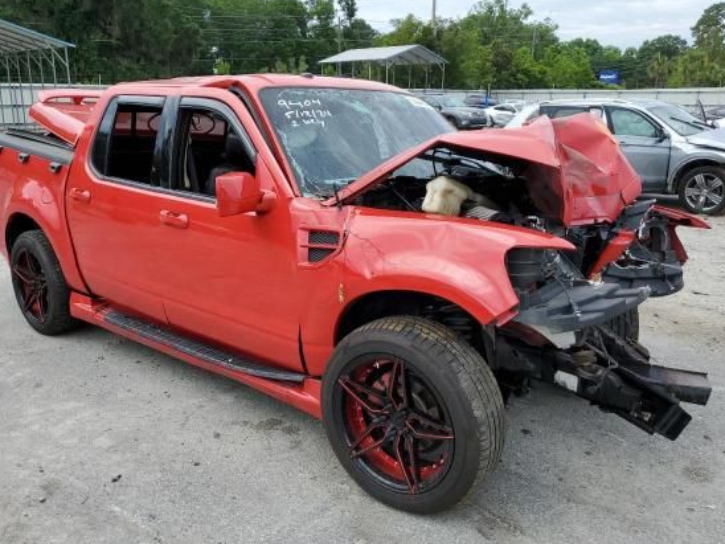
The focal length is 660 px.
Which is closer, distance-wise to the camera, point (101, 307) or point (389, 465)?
point (389, 465)

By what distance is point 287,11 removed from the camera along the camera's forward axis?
73616 mm

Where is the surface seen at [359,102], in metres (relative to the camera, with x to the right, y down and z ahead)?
(-0.02, -1.01, 3.95)

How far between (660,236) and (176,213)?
2.75m

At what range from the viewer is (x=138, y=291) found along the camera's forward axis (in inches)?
161

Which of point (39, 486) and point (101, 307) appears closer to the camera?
point (39, 486)

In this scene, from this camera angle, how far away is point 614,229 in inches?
131

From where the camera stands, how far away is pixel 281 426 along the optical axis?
3698 mm

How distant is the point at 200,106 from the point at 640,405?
2714mm

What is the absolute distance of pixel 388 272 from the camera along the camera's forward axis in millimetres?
2837

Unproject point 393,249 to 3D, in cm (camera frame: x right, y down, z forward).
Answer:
(13, -10, 286)

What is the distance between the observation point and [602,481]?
3.22m

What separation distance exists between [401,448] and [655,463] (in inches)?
55.0

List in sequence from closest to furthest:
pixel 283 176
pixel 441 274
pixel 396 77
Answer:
pixel 441 274 < pixel 283 176 < pixel 396 77

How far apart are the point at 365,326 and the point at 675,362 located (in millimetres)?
2776

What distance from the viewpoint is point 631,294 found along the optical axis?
2.97 meters

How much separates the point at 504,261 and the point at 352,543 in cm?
132

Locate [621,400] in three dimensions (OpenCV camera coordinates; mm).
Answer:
(1139, 566, 2929)

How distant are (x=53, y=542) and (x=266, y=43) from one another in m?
71.6

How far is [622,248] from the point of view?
3.23m

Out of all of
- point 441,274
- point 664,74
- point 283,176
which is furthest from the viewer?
point 664,74

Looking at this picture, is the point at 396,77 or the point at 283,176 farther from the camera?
the point at 396,77

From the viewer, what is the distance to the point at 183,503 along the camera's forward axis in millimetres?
2991
